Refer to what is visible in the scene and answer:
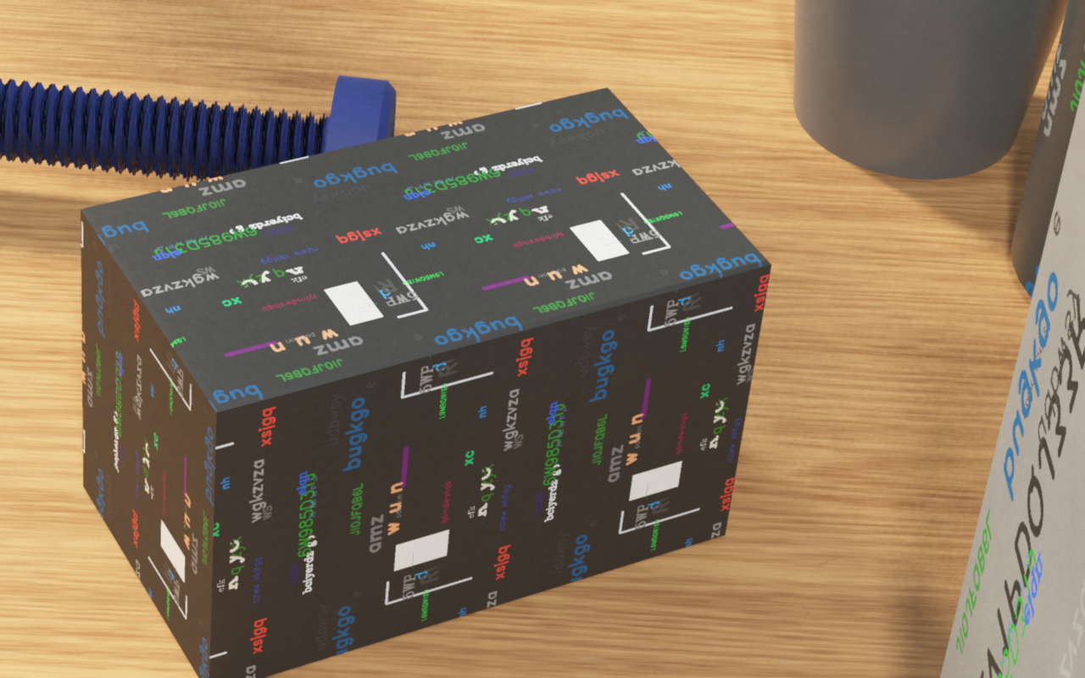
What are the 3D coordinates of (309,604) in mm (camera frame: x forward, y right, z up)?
(587, -46, -52)

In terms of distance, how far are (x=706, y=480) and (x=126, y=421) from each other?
0.121m

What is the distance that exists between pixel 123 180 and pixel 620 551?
172 mm

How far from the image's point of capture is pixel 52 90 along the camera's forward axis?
699 mm

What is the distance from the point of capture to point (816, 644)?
24.26 inches

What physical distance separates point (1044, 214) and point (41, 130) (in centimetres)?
23.3

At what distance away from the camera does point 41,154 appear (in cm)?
69.9

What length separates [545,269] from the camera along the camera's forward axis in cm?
58.4

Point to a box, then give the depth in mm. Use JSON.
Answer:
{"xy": [412, 379], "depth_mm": 563}

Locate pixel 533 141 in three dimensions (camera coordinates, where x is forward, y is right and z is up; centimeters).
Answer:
(61.8, -0.2, 4.1)

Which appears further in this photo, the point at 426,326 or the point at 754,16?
the point at 754,16

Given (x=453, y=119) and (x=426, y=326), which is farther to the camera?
(x=453, y=119)

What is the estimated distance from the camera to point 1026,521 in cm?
47.6

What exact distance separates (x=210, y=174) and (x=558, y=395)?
0.484ft

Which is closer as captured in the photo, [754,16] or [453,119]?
[453,119]

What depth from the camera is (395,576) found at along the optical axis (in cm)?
59.5

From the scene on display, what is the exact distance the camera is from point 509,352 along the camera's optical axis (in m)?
0.572

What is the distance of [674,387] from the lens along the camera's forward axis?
23.68 inches
